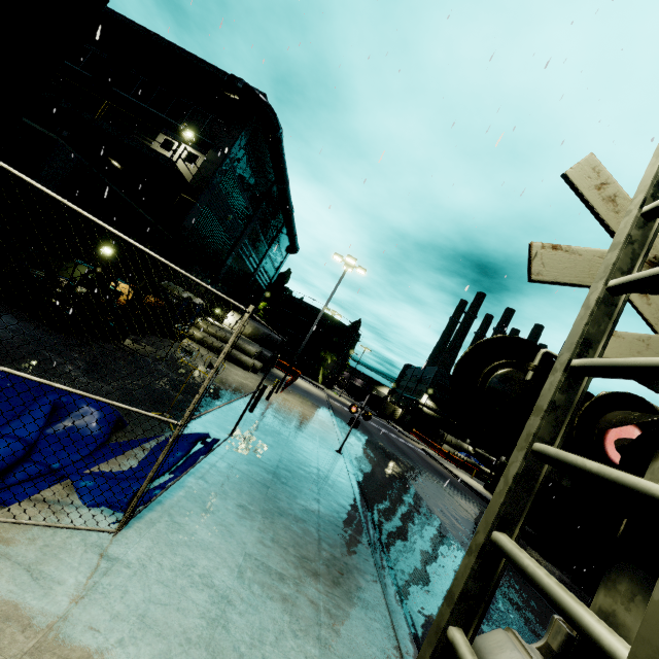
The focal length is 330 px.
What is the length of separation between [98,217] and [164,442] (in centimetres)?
1111

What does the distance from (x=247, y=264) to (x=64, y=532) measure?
29651 mm

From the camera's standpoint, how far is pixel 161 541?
13.5ft

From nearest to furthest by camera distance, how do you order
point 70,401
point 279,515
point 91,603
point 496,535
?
point 496,535 → point 91,603 → point 70,401 → point 279,515

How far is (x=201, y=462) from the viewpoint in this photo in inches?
262

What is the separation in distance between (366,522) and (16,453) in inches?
285

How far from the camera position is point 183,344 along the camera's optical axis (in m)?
20.9

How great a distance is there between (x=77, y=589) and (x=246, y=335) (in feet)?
93.1

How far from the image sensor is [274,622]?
3.85m

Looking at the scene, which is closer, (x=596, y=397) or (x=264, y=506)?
(x=596, y=397)

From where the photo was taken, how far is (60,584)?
2.98 metres

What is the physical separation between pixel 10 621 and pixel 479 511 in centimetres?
2478

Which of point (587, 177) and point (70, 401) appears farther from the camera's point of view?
point (70, 401)

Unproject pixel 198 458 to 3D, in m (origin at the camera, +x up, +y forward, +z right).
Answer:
(-2.59, 6.60, -2.63)

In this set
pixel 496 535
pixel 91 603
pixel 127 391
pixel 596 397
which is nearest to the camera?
pixel 496 535

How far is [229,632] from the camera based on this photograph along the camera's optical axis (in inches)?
135

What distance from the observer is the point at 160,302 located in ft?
54.8

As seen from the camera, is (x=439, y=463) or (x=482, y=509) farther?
(x=439, y=463)

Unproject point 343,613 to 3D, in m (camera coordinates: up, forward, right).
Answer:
(-4.00, 4.65, 0.20)

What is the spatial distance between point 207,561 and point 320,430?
13052 millimetres

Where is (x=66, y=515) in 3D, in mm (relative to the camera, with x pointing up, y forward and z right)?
(-2098, 3719, -2969)

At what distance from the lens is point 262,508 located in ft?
20.4

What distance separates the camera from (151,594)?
3359 mm
